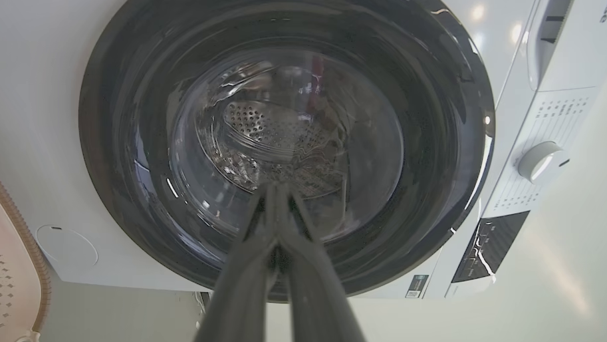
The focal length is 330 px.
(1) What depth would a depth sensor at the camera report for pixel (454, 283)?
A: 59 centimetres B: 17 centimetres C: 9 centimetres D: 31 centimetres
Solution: A
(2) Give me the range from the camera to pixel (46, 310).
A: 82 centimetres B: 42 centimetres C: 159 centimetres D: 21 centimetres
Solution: B
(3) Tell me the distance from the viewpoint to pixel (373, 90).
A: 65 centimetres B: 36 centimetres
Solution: B
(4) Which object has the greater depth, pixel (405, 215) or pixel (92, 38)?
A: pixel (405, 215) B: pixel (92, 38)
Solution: A
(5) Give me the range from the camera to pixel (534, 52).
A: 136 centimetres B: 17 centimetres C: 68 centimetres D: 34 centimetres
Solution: D
